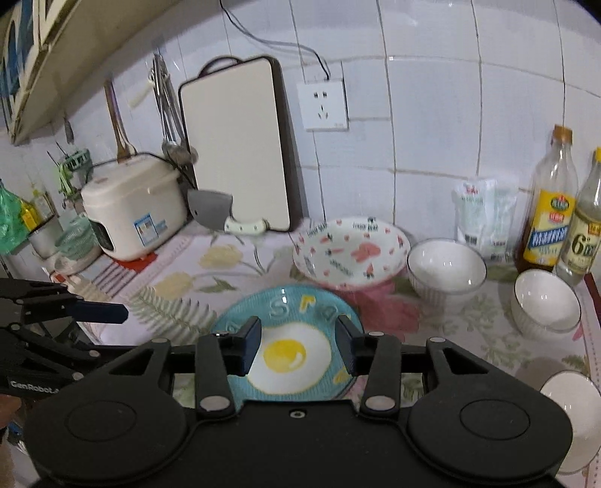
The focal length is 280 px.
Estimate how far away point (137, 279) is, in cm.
54.7
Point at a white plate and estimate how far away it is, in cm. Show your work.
Location: (349, 253)
Opposite edges: (295, 264), (408, 242)
Span in pixels = √((408 - 295)² + (264 - 242)²) = 115 px
Physical span ≈ 19.6 cm
Distance = focal length × physical span / span in pixels = 280 × 19.6 / 115 = 47.7 cm
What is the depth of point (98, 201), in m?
0.49
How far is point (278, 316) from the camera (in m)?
0.38
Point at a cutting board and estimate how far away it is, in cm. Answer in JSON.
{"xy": [234, 114], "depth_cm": 49.7}
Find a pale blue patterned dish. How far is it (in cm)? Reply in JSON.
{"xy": [297, 365], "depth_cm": 31.9}
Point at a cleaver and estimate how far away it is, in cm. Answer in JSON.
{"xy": [209, 207], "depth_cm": 64.4}
